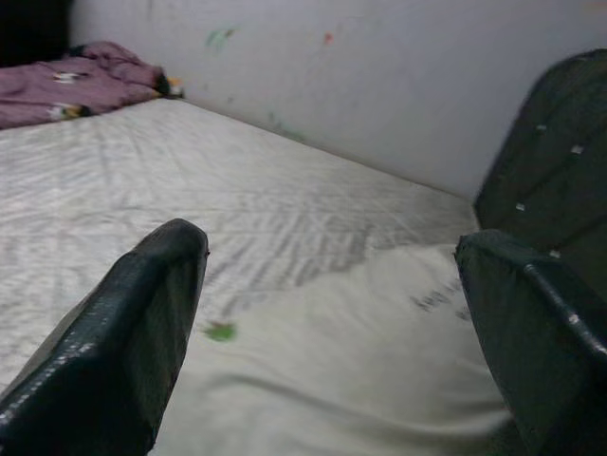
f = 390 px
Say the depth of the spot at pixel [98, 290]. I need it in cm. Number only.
6.6
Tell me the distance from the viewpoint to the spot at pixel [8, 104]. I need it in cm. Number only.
107.0
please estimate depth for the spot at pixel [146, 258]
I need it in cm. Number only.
7.3
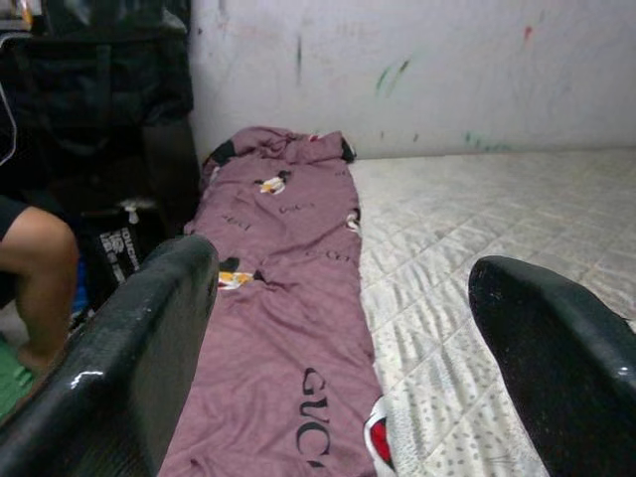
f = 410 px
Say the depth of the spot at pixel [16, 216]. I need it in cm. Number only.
76.1
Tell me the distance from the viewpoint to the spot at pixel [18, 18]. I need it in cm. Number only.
120.9
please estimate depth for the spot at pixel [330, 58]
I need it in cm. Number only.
128.7
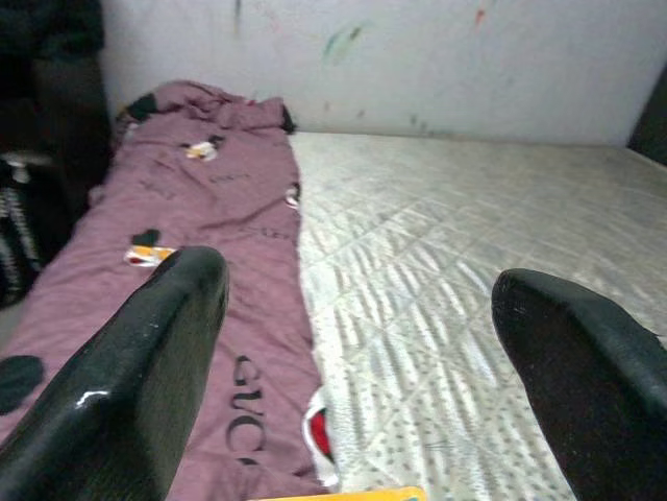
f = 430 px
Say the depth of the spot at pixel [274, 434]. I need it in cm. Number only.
44.4
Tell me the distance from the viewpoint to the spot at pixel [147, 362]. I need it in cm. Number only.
6.1
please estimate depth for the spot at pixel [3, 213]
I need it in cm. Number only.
101.5
